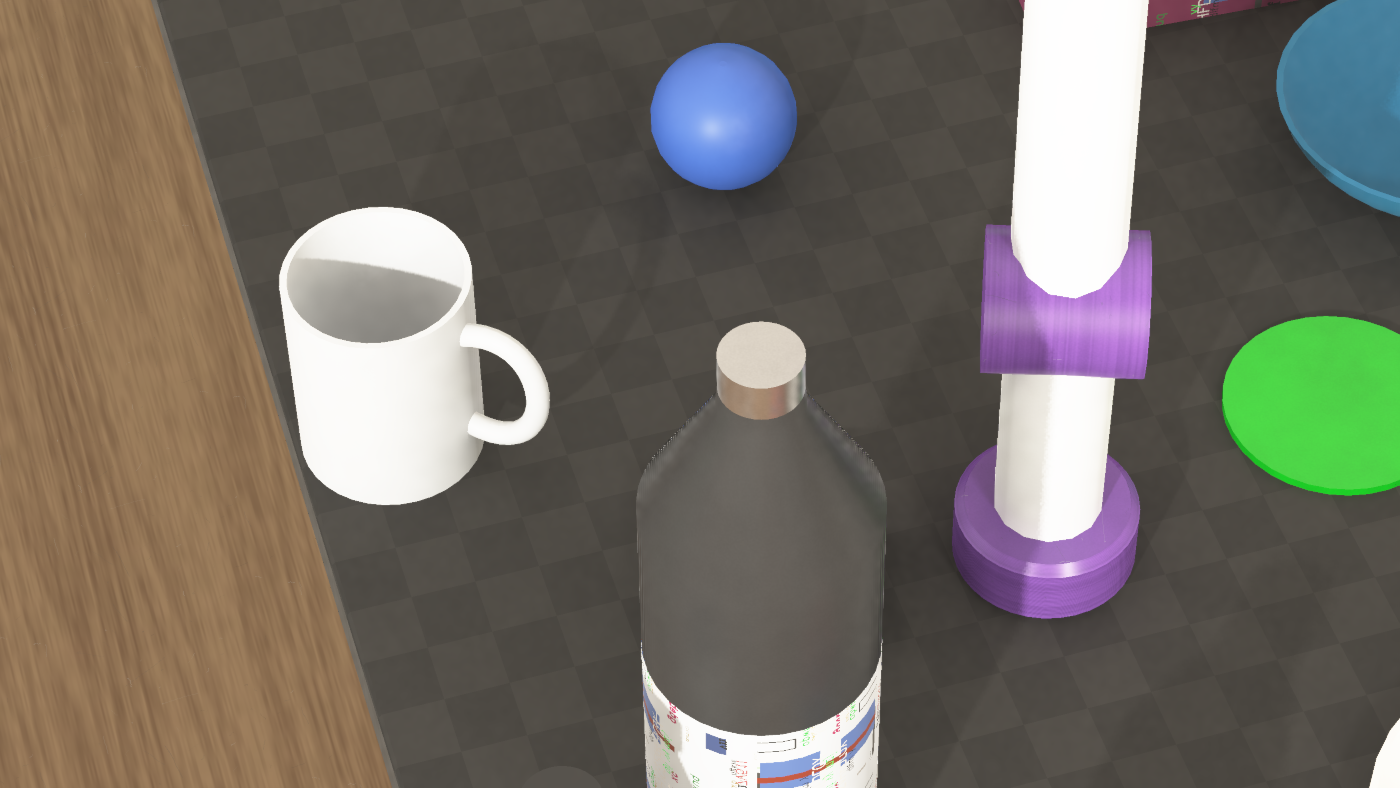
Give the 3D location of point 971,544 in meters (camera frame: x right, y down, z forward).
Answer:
(0.112, 0.062, 1.601)

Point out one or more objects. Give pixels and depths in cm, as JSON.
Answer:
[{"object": "bottle", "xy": [761, 585], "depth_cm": 132.6}]

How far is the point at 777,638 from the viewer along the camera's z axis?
134.4cm

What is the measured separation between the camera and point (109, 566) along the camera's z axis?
9.220ft

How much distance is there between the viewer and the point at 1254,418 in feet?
5.511

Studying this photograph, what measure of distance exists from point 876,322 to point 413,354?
0.237m

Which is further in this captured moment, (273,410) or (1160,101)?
(273,410)

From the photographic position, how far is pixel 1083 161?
1.450m

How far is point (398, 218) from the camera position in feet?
5.367

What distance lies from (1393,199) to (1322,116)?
8.7 cm

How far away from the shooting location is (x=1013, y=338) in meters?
1.496

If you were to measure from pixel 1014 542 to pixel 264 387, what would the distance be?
1.403 meters

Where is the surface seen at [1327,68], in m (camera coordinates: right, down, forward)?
(0.291, -0.151, 1.799)

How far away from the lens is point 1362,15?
1805 millimetres

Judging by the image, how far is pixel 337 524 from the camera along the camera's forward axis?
1.653 m

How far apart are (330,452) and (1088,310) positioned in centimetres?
34.7

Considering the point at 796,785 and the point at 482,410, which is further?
the point at 482,410

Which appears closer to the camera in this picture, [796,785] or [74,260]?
[796,785]
